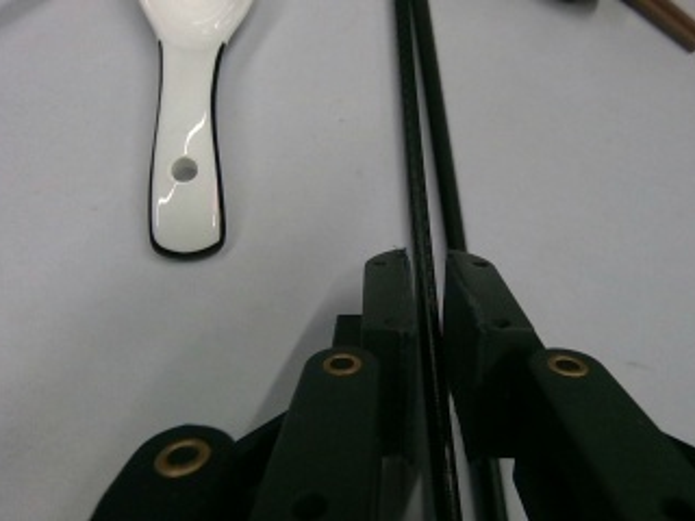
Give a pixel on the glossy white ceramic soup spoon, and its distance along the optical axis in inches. (187,131), 5 inches
